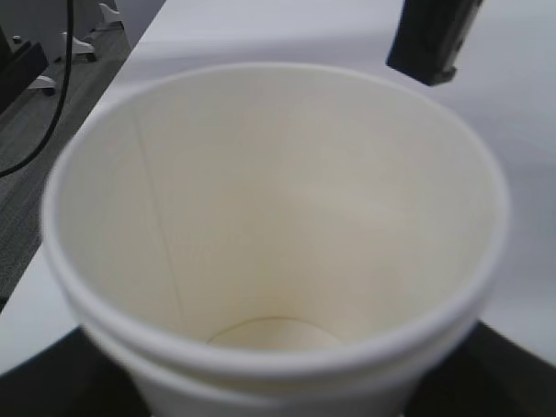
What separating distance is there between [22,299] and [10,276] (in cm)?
114.2

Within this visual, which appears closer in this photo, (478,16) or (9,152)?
(478,16)

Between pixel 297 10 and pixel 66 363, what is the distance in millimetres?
524

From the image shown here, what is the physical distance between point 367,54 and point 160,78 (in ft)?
0.636

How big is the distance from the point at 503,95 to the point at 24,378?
1.128 feet

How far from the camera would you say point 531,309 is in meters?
0.193

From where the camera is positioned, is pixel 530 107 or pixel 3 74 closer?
pixel 530 107

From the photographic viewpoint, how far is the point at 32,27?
2.005m

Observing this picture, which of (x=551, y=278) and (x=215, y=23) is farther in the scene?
(x=215, y=23)

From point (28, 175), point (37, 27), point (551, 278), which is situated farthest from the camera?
point (37, 27)

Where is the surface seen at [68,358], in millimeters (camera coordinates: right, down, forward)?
(-34, 24, 75)

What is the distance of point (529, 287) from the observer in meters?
0.201

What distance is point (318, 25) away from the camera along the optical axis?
48.3 cm

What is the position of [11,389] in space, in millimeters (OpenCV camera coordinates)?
(-39, 26, 67)

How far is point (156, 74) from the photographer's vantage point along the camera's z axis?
43.1 centimetres

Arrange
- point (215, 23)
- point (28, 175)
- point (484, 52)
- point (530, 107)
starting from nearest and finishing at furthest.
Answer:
point (530, 107) → point (484, 52) → point (215, 23) → point (28, 175)

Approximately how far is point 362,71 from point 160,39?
24.8cm

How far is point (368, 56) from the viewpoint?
0.406 metres

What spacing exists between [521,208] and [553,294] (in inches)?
2.19

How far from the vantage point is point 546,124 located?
0.292 metres

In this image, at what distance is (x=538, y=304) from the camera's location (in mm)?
194

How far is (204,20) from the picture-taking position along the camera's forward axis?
541mm

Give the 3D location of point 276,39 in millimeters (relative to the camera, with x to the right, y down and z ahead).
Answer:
(-2, -177, 468)
